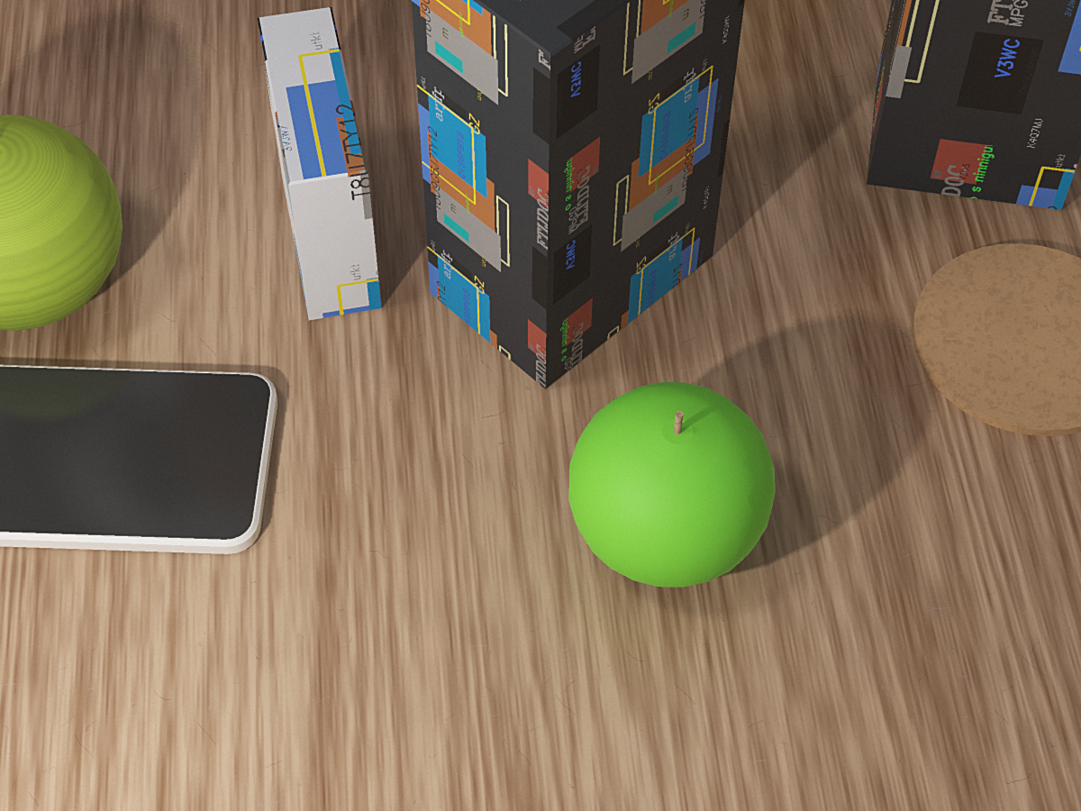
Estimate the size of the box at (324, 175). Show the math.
Physical size ≈ 11.5 cm
Opposite edges: (295, 12), (350, 313)
Size in the image = √((350 - 295)² + (313 - 12)²) = 306 px
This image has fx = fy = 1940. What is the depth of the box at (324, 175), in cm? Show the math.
Distance = focal length × physical size / size in the image = 1940 × 11.5 / 306 = 72.9 cm
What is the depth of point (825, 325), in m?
0.745
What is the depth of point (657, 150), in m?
0.673
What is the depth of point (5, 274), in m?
0.690
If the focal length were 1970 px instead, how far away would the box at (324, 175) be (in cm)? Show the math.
Distance = focal length × physical size / size in the image = 1970 × 11.5 / 306 = 74.0 cm
